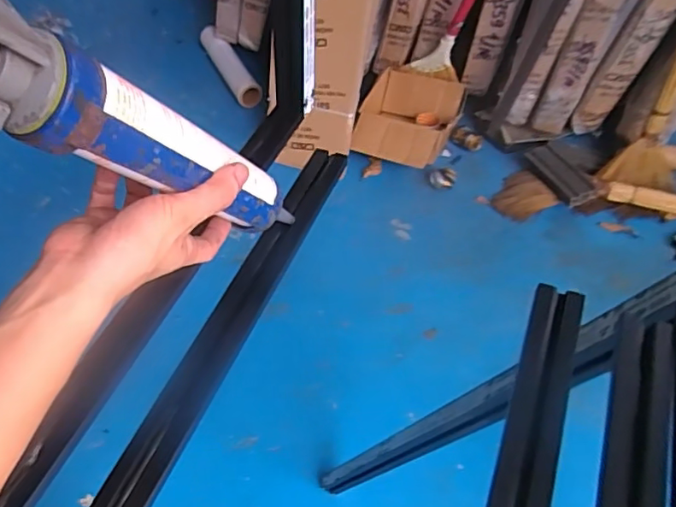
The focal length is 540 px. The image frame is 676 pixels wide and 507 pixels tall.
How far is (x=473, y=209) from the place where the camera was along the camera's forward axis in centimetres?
175.5

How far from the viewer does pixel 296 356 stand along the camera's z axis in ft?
4.576

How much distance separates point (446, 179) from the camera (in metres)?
1.807

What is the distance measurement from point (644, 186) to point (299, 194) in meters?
1.531

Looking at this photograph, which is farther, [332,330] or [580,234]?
[580,234]

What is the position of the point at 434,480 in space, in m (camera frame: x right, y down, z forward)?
(0.207, 0.498, 1.190)

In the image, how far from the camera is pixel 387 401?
4.357 feet

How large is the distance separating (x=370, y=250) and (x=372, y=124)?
17.52 inches

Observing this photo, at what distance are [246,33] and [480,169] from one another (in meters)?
1.059

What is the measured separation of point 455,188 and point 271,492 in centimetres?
110.9

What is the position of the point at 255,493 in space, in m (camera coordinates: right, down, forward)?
(-0.187, 0.541, 1.172)

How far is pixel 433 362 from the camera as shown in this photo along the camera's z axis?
1.394 meters

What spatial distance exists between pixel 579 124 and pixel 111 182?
1.801 m

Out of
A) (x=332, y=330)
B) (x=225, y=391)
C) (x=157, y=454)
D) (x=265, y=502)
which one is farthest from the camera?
(x=332, y=330)

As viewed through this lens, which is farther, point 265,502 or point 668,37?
point 668,37

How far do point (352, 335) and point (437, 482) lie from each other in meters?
0.424

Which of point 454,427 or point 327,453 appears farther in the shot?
point 327,453

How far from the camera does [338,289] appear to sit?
62.02 inches

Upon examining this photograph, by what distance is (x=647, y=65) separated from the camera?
1.722 metres

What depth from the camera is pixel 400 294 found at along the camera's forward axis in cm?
157.6

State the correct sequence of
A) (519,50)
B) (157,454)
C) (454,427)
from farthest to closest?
(519,50), (454,427), (157,454)

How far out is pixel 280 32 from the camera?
2.081 m

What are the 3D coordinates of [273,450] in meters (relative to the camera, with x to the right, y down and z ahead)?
(-0.151, 0.462, 1.229)
